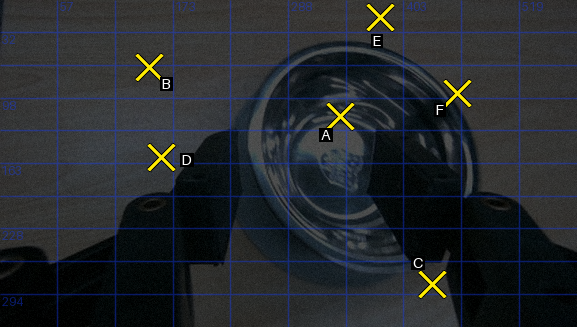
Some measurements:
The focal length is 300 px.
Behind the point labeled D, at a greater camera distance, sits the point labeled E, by 8 cm.
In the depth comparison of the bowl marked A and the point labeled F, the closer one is the bowl marked A.
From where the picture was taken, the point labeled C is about 20 cm away.
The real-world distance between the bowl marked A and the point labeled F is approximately 12 cm.
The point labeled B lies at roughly 21 cm from the camera.
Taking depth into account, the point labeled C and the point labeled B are 25 cm apart.
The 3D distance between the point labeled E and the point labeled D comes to 23 cm.
